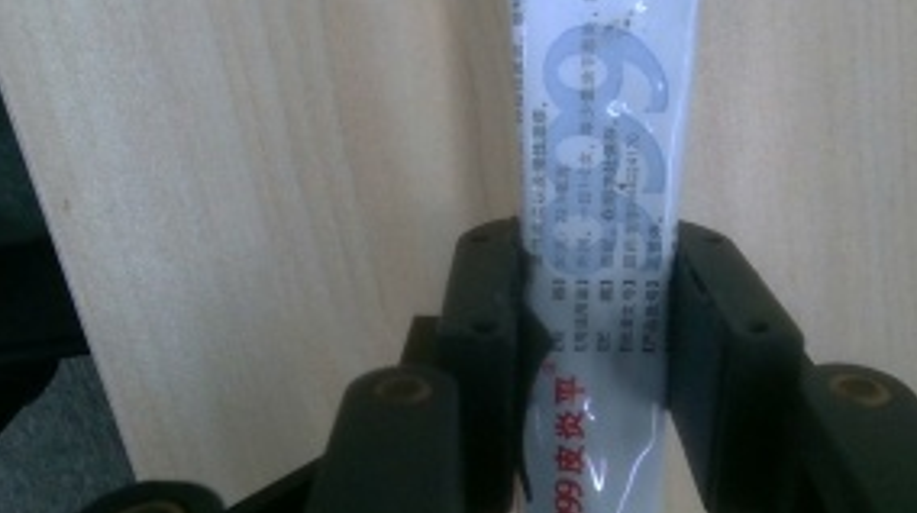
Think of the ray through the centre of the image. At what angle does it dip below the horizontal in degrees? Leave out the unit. 72
